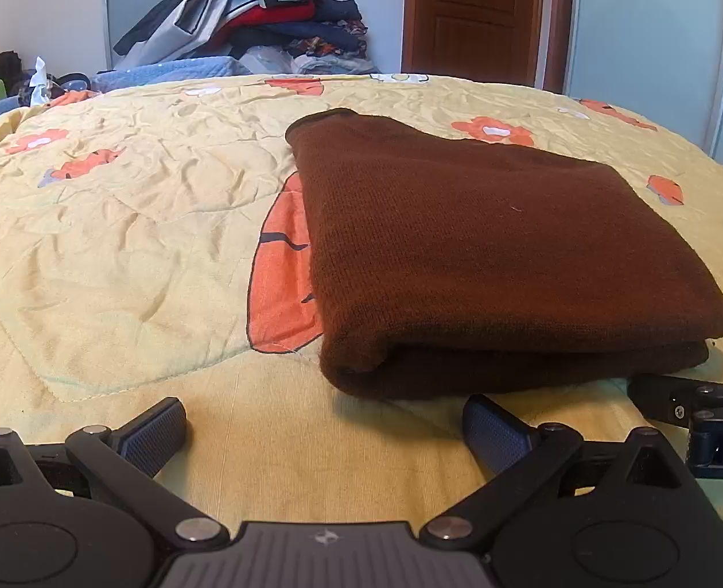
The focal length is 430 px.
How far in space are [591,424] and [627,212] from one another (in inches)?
4.81

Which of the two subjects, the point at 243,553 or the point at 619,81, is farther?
the point at 619,81

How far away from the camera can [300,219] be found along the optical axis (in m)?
0.251

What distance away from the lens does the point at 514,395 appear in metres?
0.156

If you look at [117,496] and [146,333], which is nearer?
[117,496]

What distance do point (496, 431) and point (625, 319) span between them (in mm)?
75

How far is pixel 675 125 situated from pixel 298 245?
1176mm

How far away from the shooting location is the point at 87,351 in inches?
6.19

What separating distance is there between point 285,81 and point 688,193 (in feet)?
1.954

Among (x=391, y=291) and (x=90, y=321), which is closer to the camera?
(x=391, y=291)

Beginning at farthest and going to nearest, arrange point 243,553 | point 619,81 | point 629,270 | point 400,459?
point 619,81, point 629,270, point 400,459, point 243,553

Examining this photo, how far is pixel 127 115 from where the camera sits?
0.466 m

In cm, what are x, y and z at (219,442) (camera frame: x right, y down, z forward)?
(-4.8, 5.1, 13.5)

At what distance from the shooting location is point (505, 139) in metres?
0.419

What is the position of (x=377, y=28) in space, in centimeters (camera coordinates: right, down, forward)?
(12.0, -154.2, 216.6)

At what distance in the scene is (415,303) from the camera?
139 mm

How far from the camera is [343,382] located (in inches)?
5.70

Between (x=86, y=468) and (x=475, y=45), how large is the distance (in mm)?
2817

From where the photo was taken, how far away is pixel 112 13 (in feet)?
5.956

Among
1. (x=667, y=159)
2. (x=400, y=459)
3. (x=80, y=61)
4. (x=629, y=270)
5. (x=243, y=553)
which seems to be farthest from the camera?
(x=80, y=61)

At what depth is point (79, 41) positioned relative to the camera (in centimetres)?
188.0

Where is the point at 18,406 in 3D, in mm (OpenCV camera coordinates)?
(-136, 45, 126)

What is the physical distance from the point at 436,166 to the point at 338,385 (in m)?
0.146
